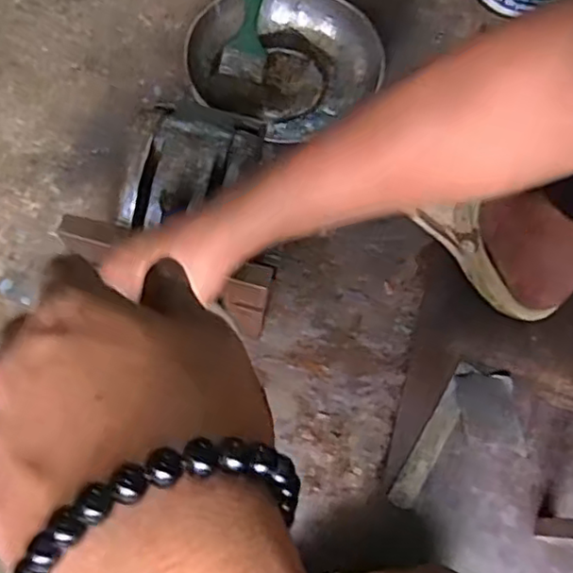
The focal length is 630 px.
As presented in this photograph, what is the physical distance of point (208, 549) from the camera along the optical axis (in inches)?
4.62

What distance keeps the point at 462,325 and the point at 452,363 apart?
0.05 m

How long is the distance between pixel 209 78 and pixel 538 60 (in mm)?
590

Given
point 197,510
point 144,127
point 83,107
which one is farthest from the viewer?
point 83,107

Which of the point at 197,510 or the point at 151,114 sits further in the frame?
the point at 151,114

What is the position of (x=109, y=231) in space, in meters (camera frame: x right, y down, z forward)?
(-0.158, -0.049, 0.549)

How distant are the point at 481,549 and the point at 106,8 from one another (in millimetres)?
836

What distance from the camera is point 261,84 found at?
2.666 feet

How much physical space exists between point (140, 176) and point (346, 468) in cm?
37.3

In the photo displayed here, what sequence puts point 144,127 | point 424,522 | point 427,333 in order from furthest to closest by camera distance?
point 427,333 > point 424,522 > point 144,127

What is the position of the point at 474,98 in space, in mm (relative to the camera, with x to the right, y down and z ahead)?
(90, -92, 312)

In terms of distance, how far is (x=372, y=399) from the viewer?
712mm

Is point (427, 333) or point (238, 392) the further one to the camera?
point (427, 333)

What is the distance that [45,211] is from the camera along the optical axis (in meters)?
0.74

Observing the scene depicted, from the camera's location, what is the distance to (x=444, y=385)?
28.24 inches

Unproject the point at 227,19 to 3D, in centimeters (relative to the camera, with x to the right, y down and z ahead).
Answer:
(-7.9, -35.9, 82.5)

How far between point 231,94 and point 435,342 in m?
0.40

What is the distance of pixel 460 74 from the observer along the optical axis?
1.024 feet

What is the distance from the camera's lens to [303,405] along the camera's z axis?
0.70 metres

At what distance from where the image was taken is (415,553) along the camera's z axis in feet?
2.15

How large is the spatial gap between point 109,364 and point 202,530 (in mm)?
48

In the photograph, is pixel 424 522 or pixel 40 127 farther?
pixel 40 127

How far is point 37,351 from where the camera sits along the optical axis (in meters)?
0.16
